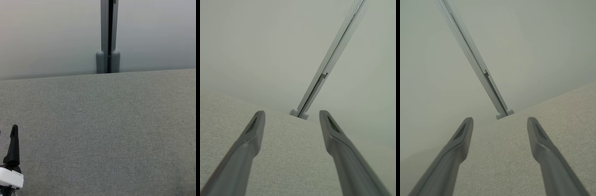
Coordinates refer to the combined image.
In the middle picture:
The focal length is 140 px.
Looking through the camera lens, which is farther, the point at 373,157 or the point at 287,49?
the point at 287,49

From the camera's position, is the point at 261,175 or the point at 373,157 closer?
the point at 261,175

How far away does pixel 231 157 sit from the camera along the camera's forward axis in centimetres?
6.9

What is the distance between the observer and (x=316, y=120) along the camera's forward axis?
33.98 inches

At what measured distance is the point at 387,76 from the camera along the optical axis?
785 mm

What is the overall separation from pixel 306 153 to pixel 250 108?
0.204 meters

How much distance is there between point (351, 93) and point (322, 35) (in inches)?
14.57

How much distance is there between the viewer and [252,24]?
1.949ft

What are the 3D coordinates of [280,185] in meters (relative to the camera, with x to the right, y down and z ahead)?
(-0.030, 0.148, 0.221)

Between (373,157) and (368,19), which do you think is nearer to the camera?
(373,157)

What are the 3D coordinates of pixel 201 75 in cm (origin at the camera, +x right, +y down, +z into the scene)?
(-47.4, -11.1, 65.5)

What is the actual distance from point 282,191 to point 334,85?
0.642 metres

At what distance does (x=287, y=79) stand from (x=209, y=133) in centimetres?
51.5

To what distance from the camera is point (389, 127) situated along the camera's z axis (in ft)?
3.157

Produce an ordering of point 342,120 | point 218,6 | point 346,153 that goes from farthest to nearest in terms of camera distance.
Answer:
point 342,120, point 218,6, point 346,153

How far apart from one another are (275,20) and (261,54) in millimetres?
159

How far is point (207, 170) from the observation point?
0.193 metres

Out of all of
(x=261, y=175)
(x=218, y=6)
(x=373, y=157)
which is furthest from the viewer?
(x=218, y=6)

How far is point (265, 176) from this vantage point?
22.5 cm

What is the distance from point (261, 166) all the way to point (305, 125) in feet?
0.757

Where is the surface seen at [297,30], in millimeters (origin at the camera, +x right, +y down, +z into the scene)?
(-1, -304, 631)

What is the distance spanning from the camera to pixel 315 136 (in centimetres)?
40.7

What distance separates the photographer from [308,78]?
2.427 feet
